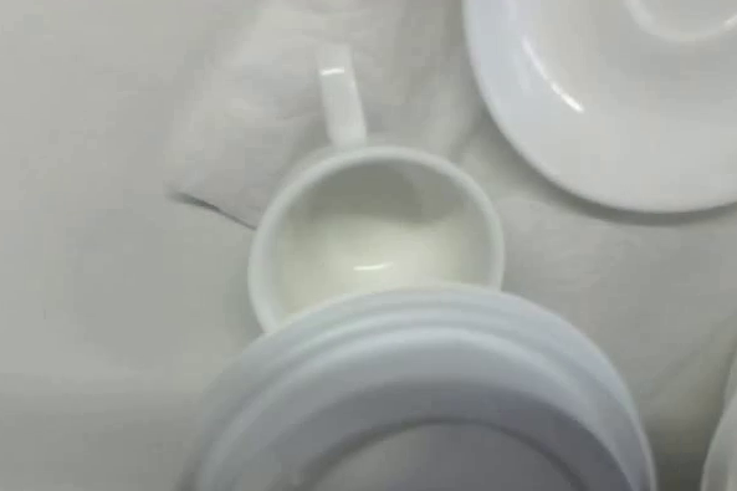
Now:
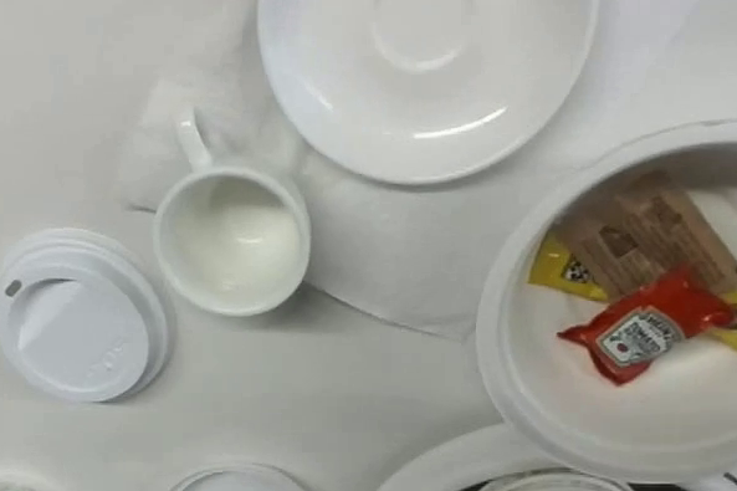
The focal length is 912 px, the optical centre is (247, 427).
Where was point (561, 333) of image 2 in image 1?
out of view
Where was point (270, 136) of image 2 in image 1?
[419, 113]
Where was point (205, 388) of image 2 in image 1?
hidden
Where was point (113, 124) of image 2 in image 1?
[176, 63]
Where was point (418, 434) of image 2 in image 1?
out of view
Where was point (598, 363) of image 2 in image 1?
out of view
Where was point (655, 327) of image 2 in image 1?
out of view
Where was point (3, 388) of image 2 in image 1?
out of view
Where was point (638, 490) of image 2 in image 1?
out of view
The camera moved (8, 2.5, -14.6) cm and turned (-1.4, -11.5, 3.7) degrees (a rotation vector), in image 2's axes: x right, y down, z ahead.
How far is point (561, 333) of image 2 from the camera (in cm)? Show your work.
Match in image 1: out of view, so can't triangulate
Depth by eye: about 40.6 cm
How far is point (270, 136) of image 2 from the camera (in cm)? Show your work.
Match in image 1: (419, 113)
Lens distortion: small
Corrected for the turn = (419, 113) rotated by (1.4, 11.5, -3.7) degrees = (598, 51)
Parallax in x = 598 - 270 = 328 px
Pixels from centre = 598 - 247 = 351 px
Depth = (focal length * move right - pixels from centre * move ahead) / parallax = (912 * 8 - 351 * (-14.6)) / 328 = (7296 - (-5124.6)) / 328 = 12420.6 / 328 = 37.9 cm
